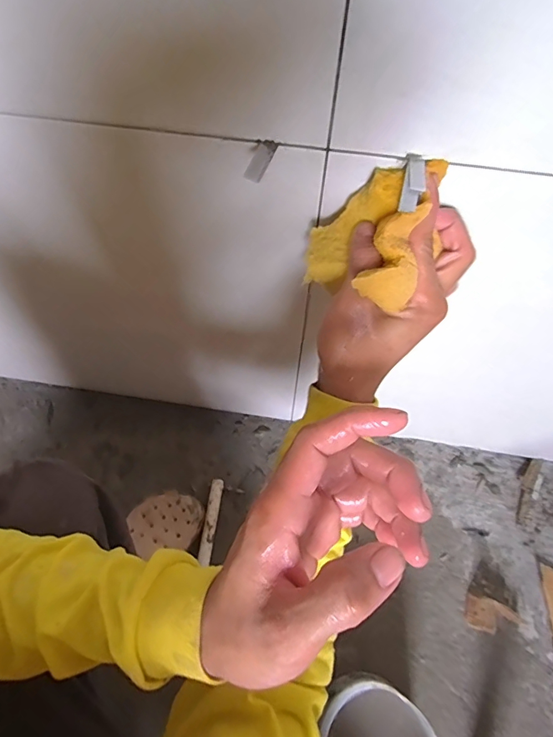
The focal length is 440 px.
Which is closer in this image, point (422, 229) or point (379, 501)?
point (379, 501)

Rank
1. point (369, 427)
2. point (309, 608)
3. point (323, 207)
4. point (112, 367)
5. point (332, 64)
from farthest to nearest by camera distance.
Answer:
point (112, 367), point (323, 207), point (332, 64), point (369, 427), point (309, 608)

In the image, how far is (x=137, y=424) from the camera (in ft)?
2.798

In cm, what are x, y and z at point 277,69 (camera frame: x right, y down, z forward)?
(0.0, -16.4, 23.8)

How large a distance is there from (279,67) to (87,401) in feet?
2.477

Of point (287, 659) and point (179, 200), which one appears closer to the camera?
point (287, 659)

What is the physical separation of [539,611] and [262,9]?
0.858 meters

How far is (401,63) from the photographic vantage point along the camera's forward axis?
227mm

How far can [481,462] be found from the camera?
2.649ft

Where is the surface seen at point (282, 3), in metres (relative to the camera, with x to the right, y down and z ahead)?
(0.003, -0.176, 0.208)

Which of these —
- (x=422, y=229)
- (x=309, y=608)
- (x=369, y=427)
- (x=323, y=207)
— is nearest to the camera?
(x=309, y=608)

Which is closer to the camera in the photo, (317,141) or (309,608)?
(309,608)

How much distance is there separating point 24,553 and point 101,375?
1.923 feet

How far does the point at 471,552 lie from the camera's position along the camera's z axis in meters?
0.740

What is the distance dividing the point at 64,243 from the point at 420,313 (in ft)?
1.291

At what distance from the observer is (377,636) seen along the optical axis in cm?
72.2

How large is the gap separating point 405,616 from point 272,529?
644 millimetres

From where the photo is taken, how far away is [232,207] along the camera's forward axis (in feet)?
1.108

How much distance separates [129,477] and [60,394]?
0.712 feet

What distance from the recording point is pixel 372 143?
0.885ft

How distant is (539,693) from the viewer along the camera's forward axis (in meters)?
0.672

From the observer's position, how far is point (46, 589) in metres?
0.249

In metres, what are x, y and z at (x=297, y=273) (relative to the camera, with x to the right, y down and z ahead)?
(0.018, -0.086, 0.394)
